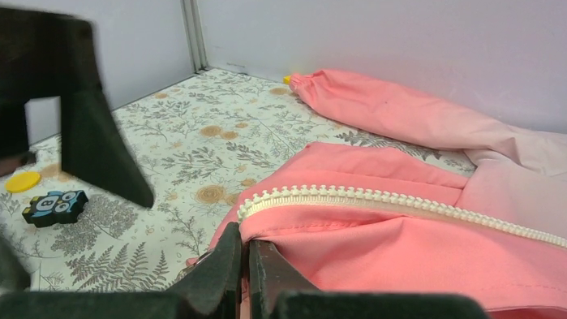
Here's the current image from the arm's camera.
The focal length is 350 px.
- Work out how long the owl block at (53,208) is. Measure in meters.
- Approximately 0.076 m
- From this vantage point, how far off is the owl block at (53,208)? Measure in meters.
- Approximately 0.445 m
